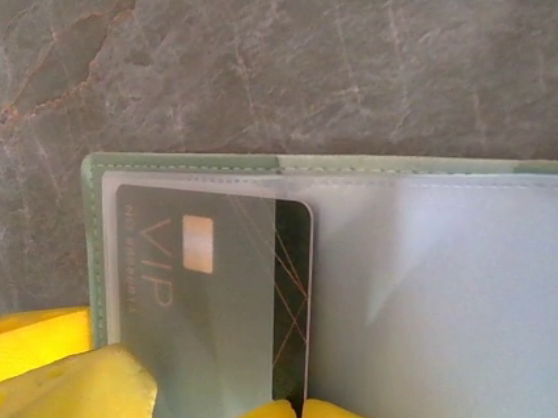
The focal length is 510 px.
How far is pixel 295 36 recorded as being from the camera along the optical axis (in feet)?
0.322

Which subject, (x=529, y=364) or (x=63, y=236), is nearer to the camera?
(x=529, y=364)

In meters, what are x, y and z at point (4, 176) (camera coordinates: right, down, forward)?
(-0.092, -0.011, 0.175)

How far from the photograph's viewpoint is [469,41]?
78 mm

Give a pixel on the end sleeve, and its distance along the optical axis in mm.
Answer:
(207, 305), 106 mm

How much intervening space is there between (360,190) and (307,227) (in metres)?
0.012

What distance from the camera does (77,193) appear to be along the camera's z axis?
149 mm

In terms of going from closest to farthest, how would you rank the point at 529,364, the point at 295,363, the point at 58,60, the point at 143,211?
the point at 529,364 → the point at 295,363 → the point at 143,211 → the point at 58,60

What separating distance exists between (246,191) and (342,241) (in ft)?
0.071

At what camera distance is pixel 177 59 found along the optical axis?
0.390 feet

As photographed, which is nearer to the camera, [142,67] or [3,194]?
[142,67]

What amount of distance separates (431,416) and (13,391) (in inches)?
2.88

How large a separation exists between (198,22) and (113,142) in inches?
1.62

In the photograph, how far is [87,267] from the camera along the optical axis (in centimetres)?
14.9

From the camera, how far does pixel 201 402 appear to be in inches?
4.31

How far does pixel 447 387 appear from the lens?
0.077 metres

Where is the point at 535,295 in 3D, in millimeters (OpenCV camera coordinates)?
(36, 12, 69)

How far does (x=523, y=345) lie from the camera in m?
0.070
